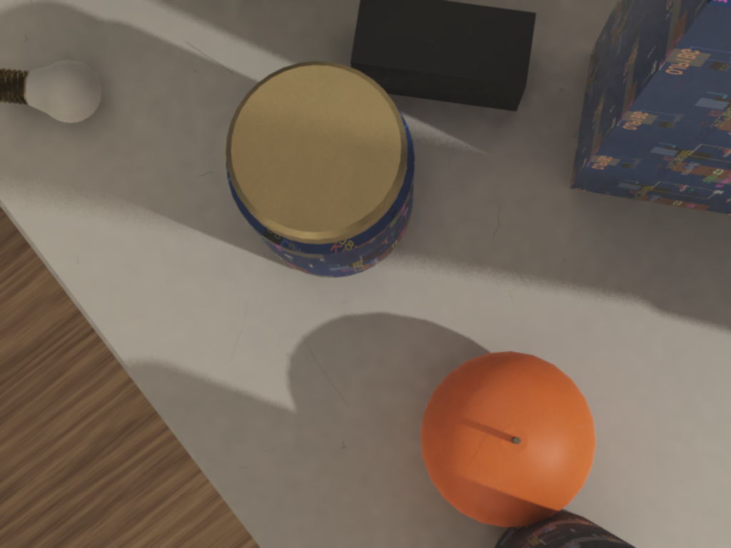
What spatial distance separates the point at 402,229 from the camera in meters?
0.456

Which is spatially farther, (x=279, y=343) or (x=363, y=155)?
(x=279, y=343)

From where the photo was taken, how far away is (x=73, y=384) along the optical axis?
1.284 meters

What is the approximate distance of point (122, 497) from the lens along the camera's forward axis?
4.161 ft

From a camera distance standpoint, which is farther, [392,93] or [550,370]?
[392,93]

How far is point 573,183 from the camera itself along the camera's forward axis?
46.9 centimetres

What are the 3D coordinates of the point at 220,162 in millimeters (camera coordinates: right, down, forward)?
(-59, -46, 486)

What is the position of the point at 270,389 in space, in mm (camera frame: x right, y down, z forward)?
(-38, 46, 475)

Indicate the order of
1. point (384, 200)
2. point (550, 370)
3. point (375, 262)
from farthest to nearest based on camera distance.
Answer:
1. point (375, 262)
2. point (550, 370)
3. point (384, 200)

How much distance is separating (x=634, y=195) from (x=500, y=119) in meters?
0.062

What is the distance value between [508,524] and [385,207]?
0.128 meters

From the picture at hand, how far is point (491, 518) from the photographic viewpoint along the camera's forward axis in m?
0.424

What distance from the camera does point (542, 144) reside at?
483 millimetres

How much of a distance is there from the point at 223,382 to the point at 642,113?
0.206m

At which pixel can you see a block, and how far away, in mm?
[445, 51], 450 mm

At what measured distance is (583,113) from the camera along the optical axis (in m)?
0.475

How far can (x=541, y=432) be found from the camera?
0.412 meters

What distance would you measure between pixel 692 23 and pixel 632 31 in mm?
102
